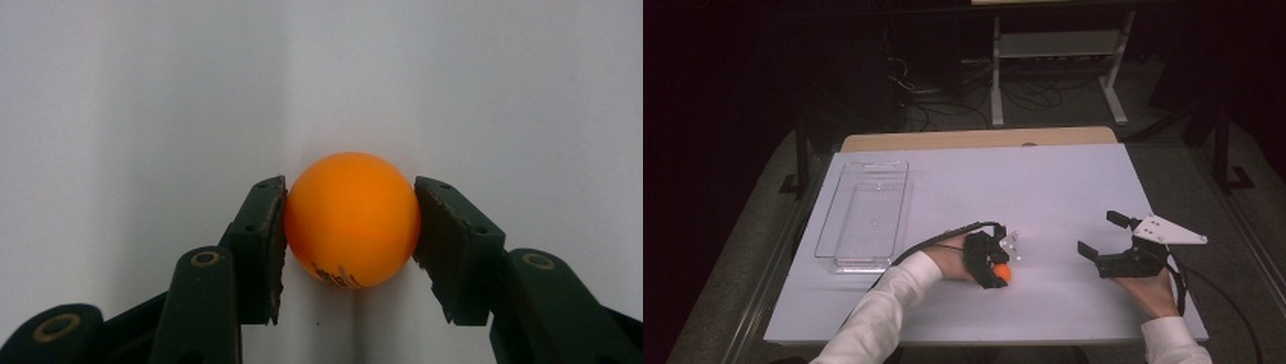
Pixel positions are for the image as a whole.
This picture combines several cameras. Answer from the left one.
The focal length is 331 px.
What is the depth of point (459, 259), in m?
0.070
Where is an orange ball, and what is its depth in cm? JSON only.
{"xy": [352, 220], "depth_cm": 7.4}
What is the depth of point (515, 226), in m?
0.123
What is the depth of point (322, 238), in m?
0.076
